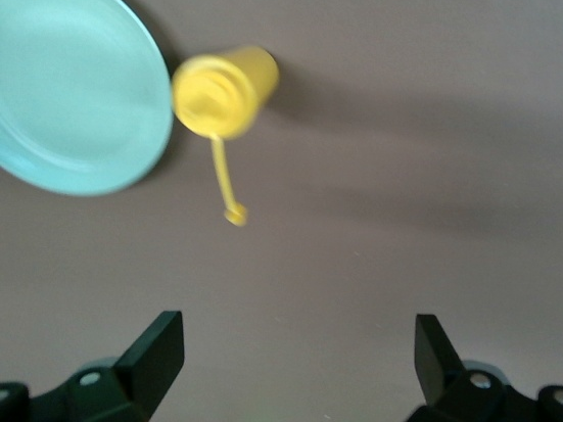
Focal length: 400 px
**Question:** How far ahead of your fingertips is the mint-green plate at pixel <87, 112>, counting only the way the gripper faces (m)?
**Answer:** ~0.221 m

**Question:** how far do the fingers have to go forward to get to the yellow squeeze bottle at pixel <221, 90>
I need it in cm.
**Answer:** ~6.7 cm

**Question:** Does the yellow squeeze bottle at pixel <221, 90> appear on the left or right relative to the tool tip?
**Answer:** left

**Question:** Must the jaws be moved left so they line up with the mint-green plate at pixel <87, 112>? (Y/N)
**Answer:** Y

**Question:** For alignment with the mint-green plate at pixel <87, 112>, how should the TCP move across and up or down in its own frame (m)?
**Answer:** left by 0.216 m and up by 0.097 m

